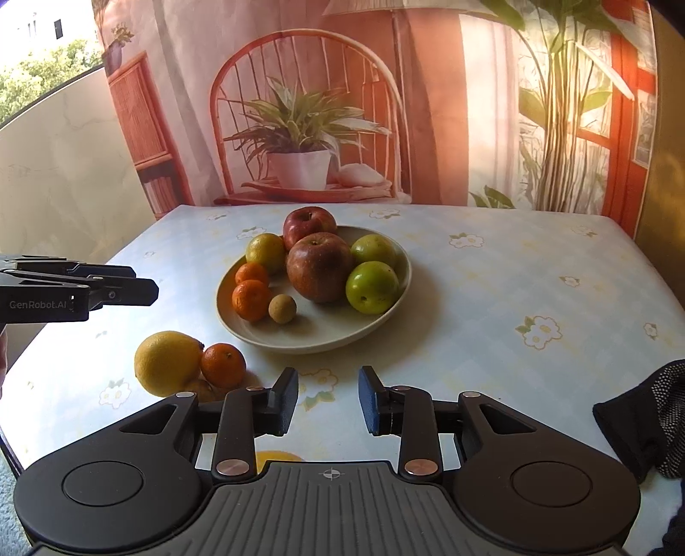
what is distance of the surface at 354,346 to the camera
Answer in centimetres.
26.6

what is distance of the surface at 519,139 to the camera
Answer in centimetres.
42.6

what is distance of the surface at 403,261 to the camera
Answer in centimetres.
30.5

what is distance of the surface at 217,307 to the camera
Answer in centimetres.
29.4

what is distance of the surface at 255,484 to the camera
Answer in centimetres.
5.1

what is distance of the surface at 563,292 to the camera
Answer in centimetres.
26.4

